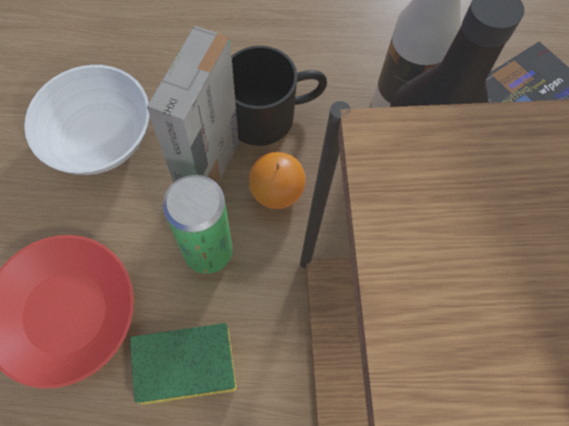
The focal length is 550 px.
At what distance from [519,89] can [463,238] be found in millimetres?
255

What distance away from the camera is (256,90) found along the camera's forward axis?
66.0 centimetres

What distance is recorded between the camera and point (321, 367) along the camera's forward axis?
0.527m

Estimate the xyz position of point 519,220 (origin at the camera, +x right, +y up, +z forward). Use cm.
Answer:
(11.8, -0.4, 29.2)

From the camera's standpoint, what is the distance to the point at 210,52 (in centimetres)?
45.9

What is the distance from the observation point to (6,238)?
58.1cm

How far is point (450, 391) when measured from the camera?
25.8 cm

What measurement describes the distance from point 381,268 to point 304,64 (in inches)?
17.90

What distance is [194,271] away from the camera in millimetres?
575

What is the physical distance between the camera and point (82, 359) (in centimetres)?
52.5

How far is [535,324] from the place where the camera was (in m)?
0.272

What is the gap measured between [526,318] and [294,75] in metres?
0.379

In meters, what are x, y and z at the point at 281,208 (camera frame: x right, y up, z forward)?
(-0.004, 0.005, 0.587)

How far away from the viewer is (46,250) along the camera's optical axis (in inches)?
22.00

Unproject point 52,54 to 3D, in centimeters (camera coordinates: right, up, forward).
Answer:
(-29.7, 20.3, 67.7)

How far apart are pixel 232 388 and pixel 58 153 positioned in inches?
12.89
